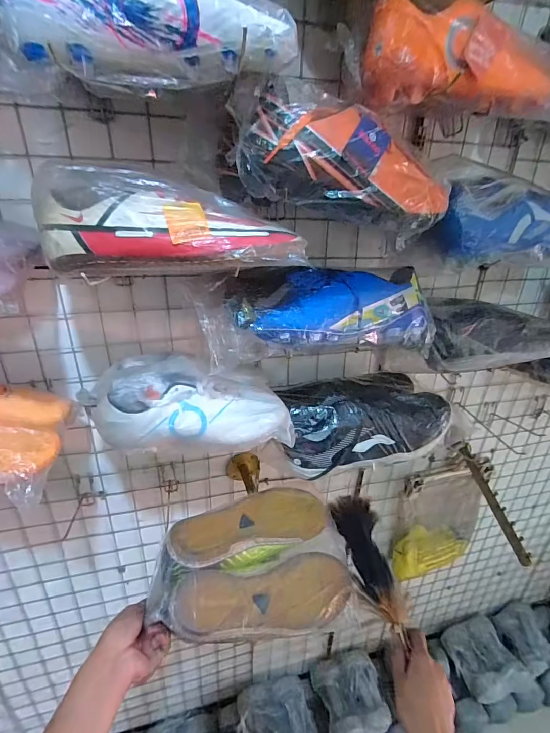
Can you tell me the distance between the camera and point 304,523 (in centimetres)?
59.7

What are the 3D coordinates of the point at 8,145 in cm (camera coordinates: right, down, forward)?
(-32.7, -27.1, 44.8)

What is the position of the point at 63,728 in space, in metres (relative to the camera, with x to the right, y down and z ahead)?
(-0.195, 0.334, 0.337)

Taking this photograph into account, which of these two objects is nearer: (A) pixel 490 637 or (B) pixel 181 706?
(B) pixel 181 706

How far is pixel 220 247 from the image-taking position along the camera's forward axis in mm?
371

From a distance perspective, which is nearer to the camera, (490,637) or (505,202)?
(505,202)

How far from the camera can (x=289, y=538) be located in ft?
1.853

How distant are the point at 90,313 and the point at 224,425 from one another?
272 millimetres

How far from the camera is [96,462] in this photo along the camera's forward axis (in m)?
0.675

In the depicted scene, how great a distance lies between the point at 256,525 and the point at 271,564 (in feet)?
0.229

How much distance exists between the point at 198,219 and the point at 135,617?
462 mm

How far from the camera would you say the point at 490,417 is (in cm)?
89.3

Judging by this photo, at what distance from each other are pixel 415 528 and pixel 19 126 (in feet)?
3.646

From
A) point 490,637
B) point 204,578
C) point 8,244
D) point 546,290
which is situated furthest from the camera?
point 490,637

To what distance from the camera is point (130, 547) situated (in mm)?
779

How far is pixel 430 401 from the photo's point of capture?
56.9 cm

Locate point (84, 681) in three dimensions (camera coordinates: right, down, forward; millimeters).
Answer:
(-191, 316, 367)

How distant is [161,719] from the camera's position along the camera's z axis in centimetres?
106.4

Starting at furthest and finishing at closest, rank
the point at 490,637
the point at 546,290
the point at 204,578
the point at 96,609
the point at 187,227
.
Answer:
the point at 490,637 > the point at 96,609 > the point at 546,290 > the point at 204,578 > the point at 187,227

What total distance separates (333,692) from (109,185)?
56.61 inches

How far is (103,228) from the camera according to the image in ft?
1.203

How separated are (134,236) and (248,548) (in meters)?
0.442

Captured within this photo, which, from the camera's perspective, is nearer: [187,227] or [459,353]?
[187,227]
